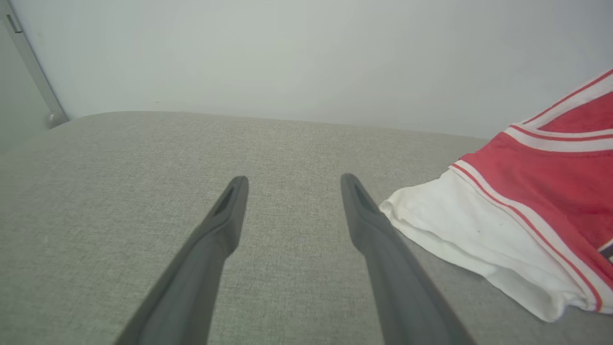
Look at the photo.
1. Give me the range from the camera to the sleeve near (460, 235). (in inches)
7.6 inches
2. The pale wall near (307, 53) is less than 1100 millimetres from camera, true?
yep
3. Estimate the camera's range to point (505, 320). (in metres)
0.144 metres
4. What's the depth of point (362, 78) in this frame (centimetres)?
50.6 centimetres
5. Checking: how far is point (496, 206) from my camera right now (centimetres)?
21.6 centimetres
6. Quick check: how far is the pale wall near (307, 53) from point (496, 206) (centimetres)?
42.0 centimetres
